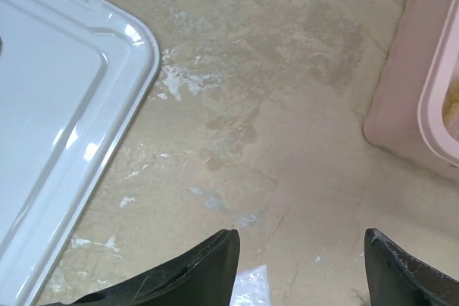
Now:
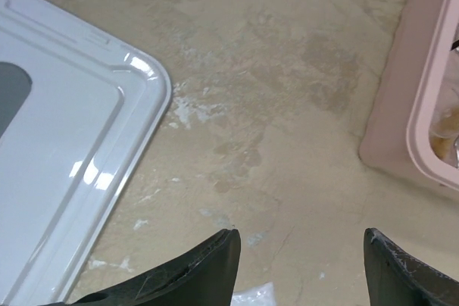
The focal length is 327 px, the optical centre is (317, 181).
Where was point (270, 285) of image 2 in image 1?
[263, 268]
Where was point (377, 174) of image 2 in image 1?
[379, 155]
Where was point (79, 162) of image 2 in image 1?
[60, 130]
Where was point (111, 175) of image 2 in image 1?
[95, 147]
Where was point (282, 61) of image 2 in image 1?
[282, 30]
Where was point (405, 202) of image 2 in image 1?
[407, 185]
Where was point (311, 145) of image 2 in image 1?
[310, 122]
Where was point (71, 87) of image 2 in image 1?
[47, 50]
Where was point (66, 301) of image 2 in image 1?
[49, 284]
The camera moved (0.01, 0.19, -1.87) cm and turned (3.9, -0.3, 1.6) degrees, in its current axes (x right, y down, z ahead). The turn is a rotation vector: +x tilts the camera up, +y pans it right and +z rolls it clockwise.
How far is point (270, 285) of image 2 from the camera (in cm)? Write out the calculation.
Same point in image 1: (263, 268)
Lens distortion: small
With the camera's turn undone = (263, 268) rotated by (-3.9, 0.3, -1.6) degrees = (266, 294)
Disparity in y = 294 − 285 = 9 px, too small to triangulate
Depth by eye ≈ 34.0 cm
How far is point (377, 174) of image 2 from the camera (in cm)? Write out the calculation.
Same point in image 1: (379, 155)
Lens distortion: small
With the camera's turn undone = (379, 155) rotated by (-3.9, 0.3, -1.6) degrees = (380, 176)
Disparity in x = 380 − 377 = 3 px, too small to triangulate
Depth by eye ≈ 38.7 cm
